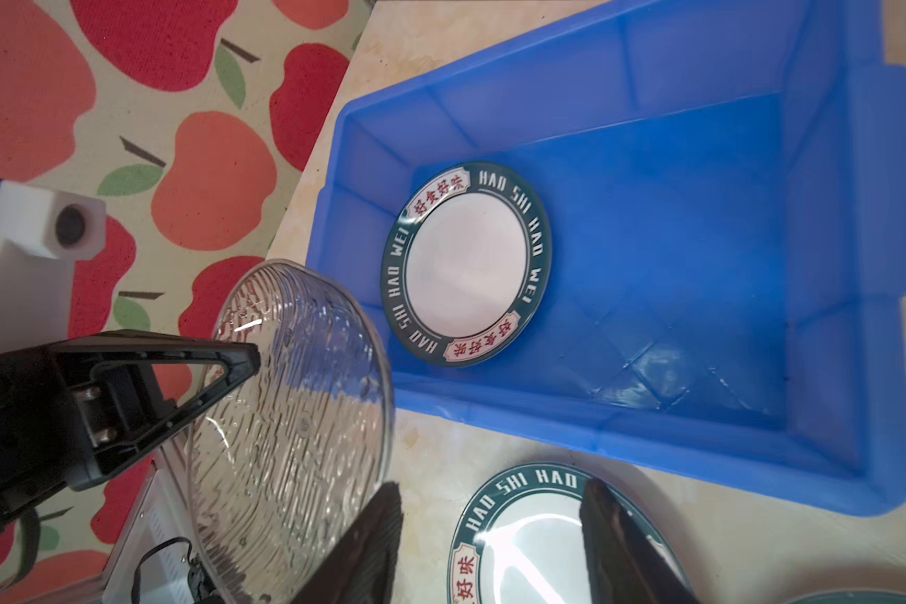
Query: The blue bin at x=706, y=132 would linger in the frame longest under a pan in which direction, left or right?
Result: Right
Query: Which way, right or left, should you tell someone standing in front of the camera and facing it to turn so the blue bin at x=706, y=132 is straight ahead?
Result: Left
